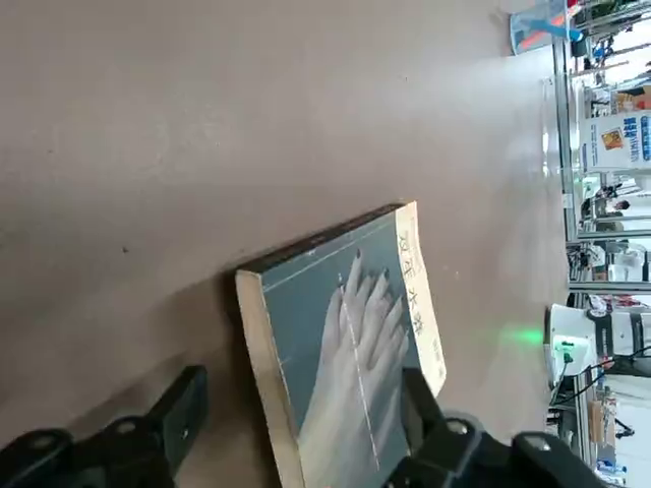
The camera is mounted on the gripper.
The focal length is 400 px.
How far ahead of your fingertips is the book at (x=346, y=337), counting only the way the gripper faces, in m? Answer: 0.06 meters along the approach axis.
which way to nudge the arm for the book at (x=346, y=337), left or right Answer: It's right for the book at (x=346, y=337).
